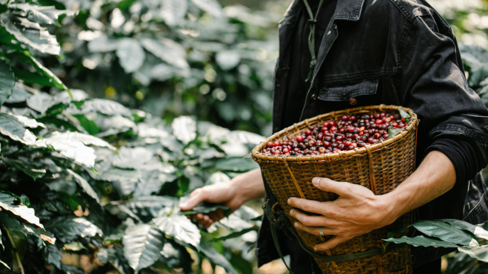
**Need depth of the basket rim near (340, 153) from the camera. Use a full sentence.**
The z-distance from the camera to the basket rim near (340, 153) is 28.5 inches.

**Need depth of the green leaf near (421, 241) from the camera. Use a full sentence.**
The z-distance from the camera to the green leaf near (421, 241) is 29.4 inches.

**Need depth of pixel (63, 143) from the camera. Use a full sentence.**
The z-distance from the camera to pixel (63, 143) is 35.0 inches.

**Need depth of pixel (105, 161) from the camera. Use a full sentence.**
The z-distance from the camera to pixel (105, 161) is 43.3 inches.

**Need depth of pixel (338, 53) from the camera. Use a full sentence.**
The z-distance from the camera to pixel (338, 53) is 36.3 inches.

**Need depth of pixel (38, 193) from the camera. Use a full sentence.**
The z-distance from the camera to pixel (38, 193) is 37.6 inches.

